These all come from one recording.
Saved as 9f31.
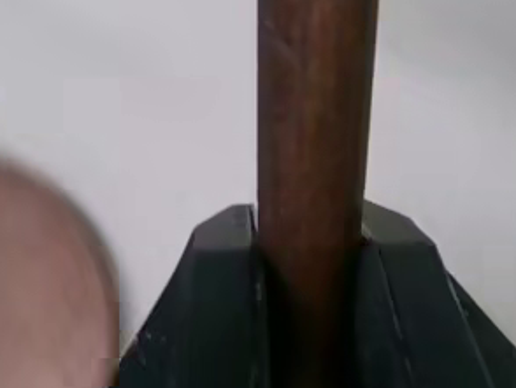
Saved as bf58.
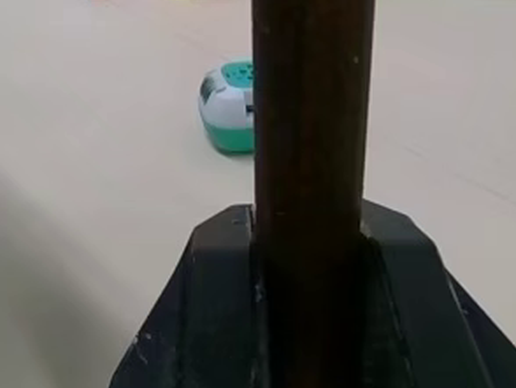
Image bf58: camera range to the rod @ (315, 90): 70 millimetres
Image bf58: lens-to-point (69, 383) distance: 222 millimetres
